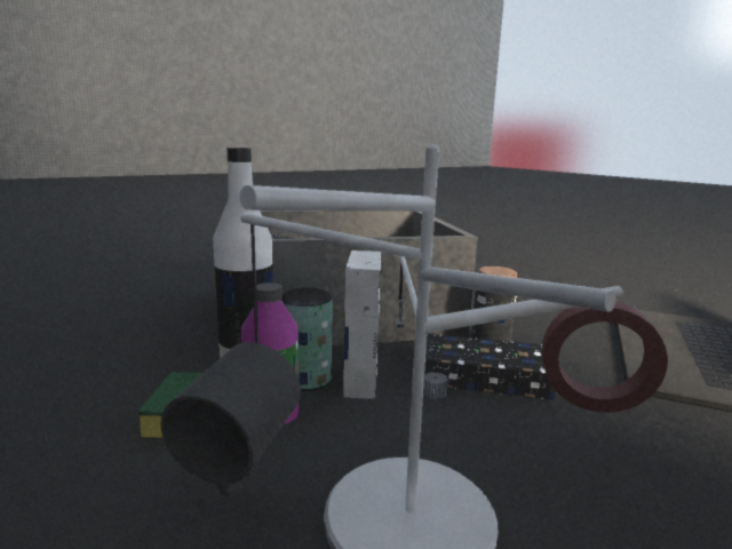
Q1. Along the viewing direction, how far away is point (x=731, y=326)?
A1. 34.4 inches

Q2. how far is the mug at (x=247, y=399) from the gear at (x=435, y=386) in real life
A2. 12.4 inches

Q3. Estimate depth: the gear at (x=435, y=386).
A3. 24.6 inches

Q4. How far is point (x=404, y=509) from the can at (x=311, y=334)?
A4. 9.9 inches

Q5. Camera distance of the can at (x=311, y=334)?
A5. 24.2 inches

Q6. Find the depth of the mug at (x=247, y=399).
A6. 14.4 inches

